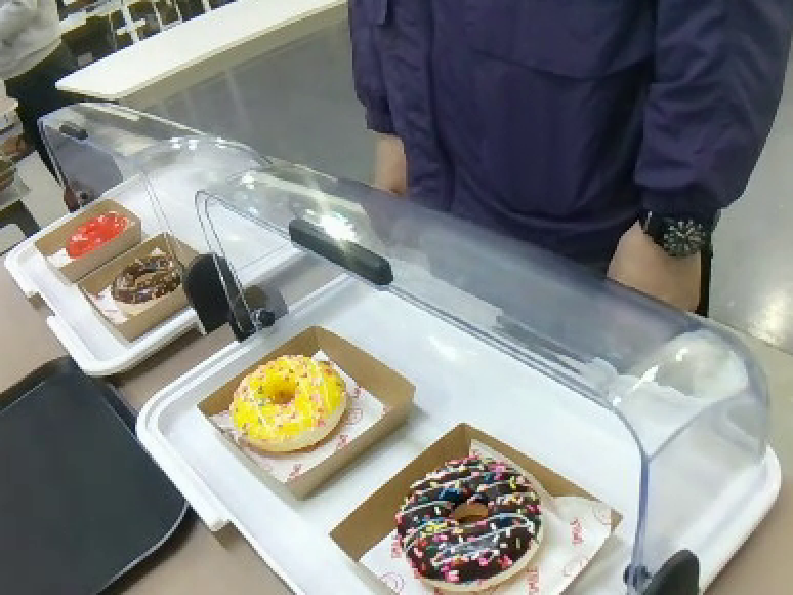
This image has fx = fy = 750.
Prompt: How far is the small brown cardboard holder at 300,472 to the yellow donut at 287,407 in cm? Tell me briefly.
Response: Looks like 5.7 cm.

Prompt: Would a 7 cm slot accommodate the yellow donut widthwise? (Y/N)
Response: N

